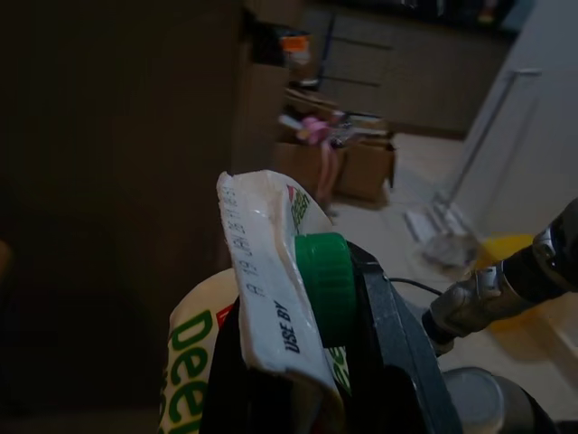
Query: Work out how far point (x=490, y=377) is from point (x=273, y=56). (in centimetres)
Result: 49.3
Query: How far would I have to move to get from point (x=332, y=259) to the green screw cap at (x=327, y=281) in a straight line? (in centimetres)
Result: 0.5
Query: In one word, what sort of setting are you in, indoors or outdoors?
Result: Indoors
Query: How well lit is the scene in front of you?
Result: It is dimly lit, with the left side almost completely dark.
Query: Distance of point (x=490, y=377) from the lens? (in centimetres)
Result: 35.6
Query: Are the camera and the green screw cap at (x=327, y=281) more than 3.8 cm apart?
Result: yes
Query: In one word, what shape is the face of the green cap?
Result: Round
